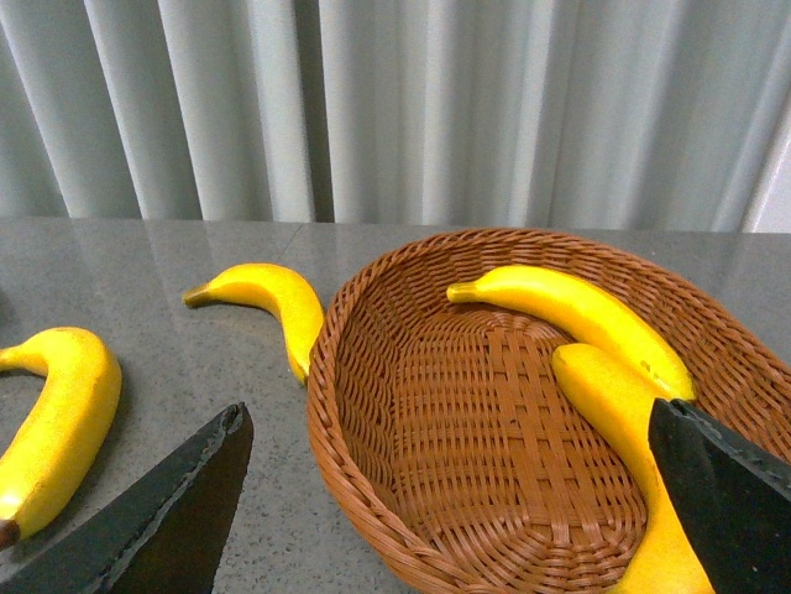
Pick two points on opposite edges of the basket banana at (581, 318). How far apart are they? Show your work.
True span ≈ 15.8 cm
Endpoints: (483, 275), (682, 362)
Apparent span = √((682 - 483)² + (362 - 275)²) = 217 px
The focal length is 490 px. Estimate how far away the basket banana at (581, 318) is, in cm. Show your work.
Distance = focal length × true span / apparent span = 490 × 15.8 / 217 = 35.7 cm
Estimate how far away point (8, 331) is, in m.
0.416
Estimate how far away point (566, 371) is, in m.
0.308
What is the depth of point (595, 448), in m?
0.283
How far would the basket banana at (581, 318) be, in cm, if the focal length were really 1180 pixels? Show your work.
Distance = focal length × true span / apparent span = 1180 × 15.8 / 217 = 85.9 cm
